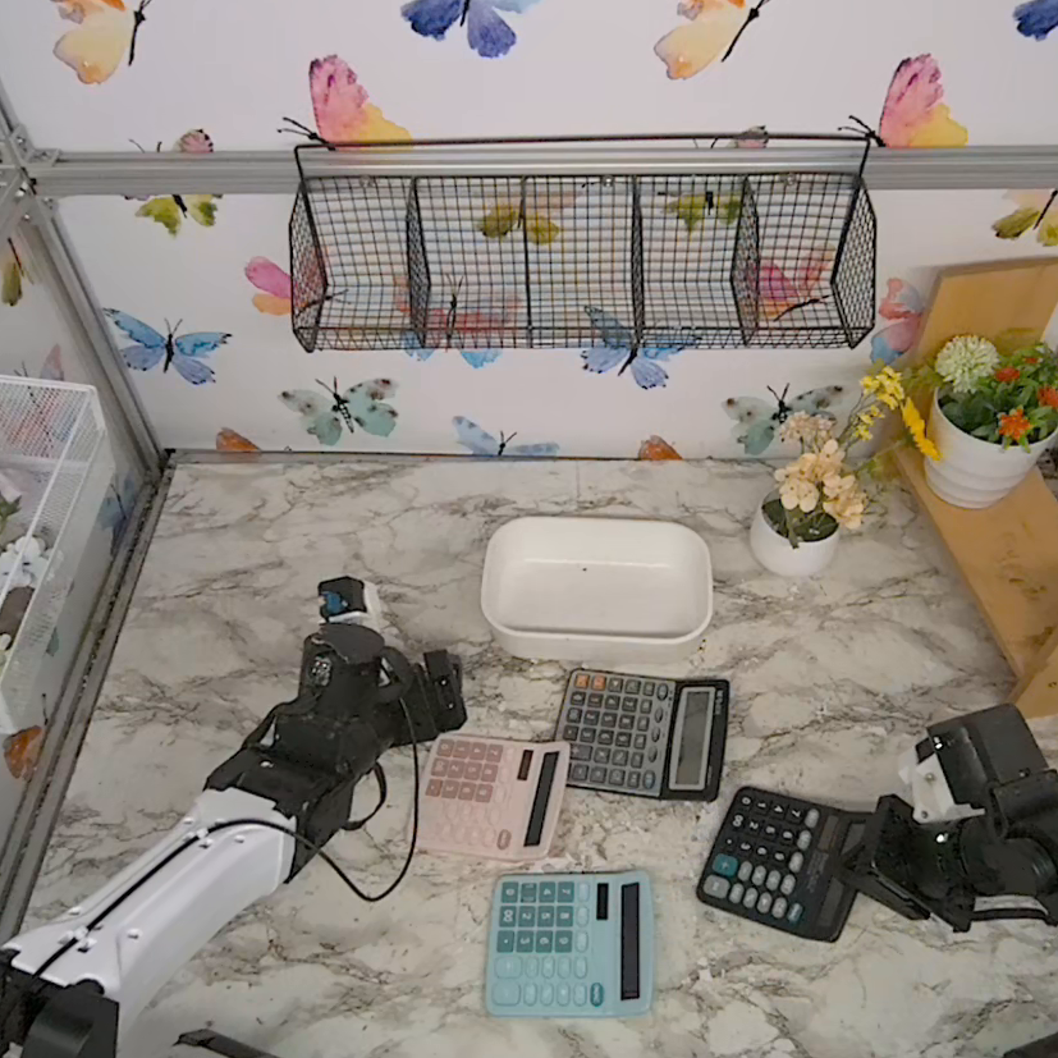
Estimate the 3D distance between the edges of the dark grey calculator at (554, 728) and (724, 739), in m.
0.170
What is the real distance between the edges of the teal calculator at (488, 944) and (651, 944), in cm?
14.3
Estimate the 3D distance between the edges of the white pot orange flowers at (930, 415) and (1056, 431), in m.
0.122
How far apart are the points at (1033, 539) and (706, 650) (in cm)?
37.8
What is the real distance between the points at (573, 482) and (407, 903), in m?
0.551
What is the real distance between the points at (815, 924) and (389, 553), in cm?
61.5
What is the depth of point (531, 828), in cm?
89.0
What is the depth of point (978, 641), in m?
1.059
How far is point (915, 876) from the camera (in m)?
0.722
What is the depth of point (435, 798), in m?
0.924
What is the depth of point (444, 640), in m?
1.061
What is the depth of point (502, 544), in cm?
107.3
